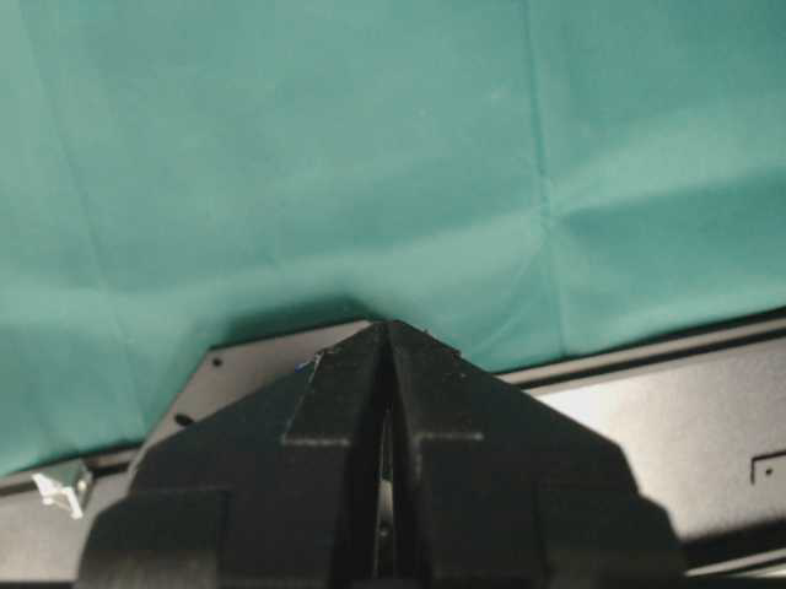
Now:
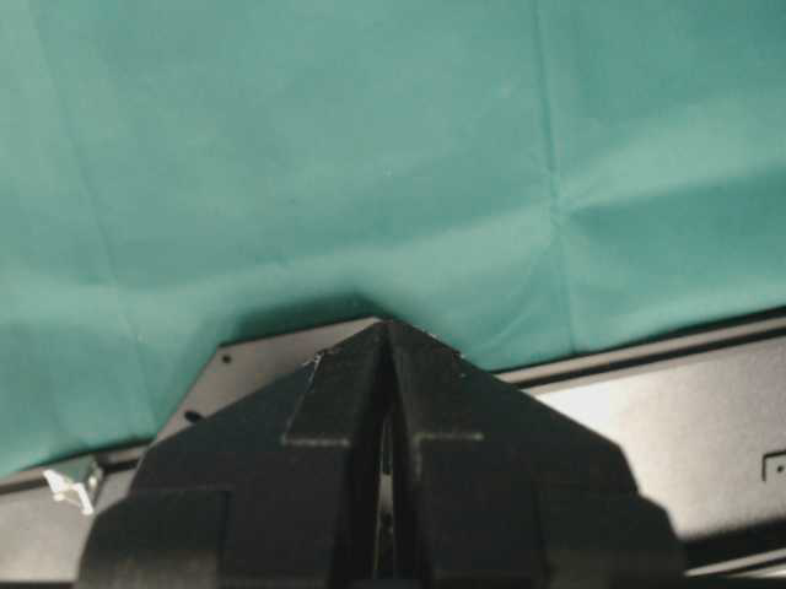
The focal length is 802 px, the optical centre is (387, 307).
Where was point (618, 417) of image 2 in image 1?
[608, 420]
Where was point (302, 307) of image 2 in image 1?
[293, 310]
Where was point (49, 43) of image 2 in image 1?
[39, 45]
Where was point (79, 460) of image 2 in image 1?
[68, 464]
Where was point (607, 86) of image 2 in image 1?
[597, 90]
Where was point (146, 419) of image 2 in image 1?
[136, 421]
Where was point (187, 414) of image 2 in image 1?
[177, 417]
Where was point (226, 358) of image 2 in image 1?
[217, 362]
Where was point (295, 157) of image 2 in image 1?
[286, 160]
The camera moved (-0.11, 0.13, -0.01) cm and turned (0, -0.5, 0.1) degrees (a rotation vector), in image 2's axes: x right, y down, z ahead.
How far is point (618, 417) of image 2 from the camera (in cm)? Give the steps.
Match in image 1: (608, 420)
Lens distortion: small
Corrected for the turn = (608, 420) rotated by (0, 0.5, -0.1) degrees = (616, 420)
Parallax in y = 420 − 417 = 3 px, too small to triangulate
Estimated depth ≈ 45.5 cm
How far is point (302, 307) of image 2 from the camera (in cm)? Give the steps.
Match in image 1: (293, 310)
Lens distortion: small
Corrected for the turn = (293, 310) rotated by (0, 0.5, -0.1) degrees = (300, 310)
Parallax in y = 310 − 307 = 3 px, too small to triangulate
Estimated depth ≈ 40.6 cm
